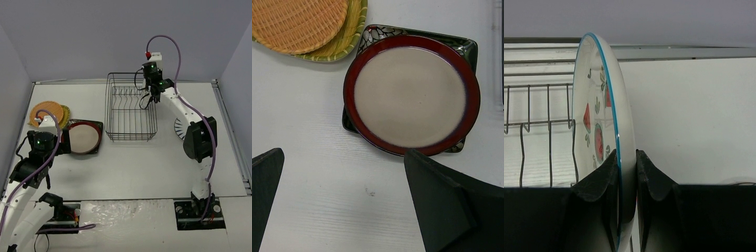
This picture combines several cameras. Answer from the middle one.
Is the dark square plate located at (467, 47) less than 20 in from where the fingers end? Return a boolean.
True
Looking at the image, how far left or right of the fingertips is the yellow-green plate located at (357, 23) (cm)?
1.4 cm right
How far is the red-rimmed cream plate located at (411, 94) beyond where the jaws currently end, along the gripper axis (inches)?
About 6.5 in
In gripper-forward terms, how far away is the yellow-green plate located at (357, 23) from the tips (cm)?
About 27.9 cm
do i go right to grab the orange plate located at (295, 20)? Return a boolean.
False
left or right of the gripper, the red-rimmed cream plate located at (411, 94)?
Right
